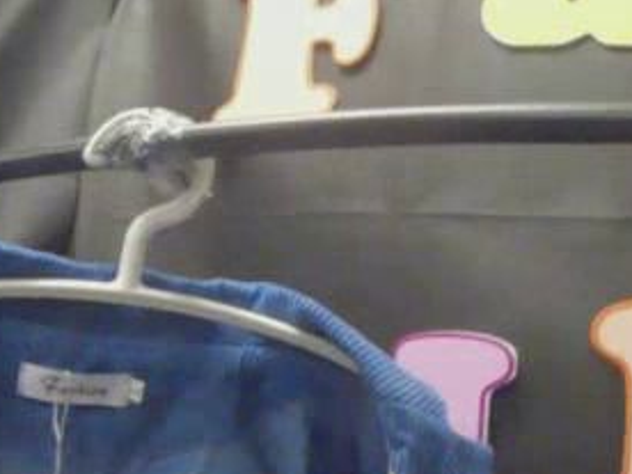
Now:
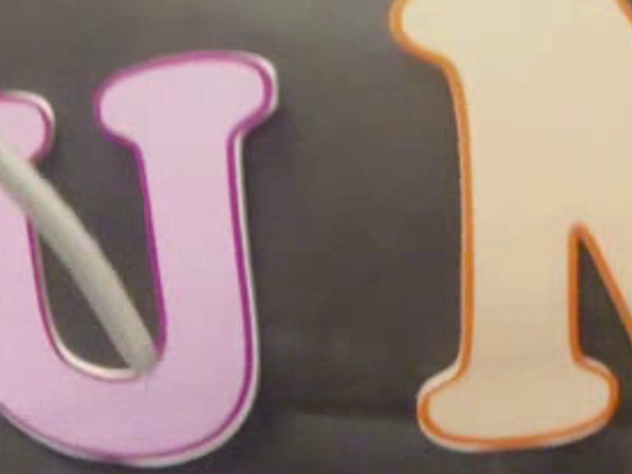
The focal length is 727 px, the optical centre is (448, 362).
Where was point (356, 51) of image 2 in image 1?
[566, 342]
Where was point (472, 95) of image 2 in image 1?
out of view
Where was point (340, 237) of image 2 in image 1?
[546, 463]
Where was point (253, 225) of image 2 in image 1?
[491, 449]
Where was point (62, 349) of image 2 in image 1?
out of view
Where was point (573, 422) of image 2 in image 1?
out of view
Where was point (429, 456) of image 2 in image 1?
out of view
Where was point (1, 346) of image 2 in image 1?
out of view
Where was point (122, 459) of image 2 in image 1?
out of view
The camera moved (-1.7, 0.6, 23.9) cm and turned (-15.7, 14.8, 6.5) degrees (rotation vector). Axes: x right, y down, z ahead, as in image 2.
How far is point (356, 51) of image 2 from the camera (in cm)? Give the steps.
Same point in image 1: (566, 342)
Lens distortion: too large to triangulate
Estimated depth ~ 38.1 cm
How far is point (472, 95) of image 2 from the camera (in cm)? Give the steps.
Same point in image 1: out of view, so can't triangulate
Estimated depth ~ 37.1 cm
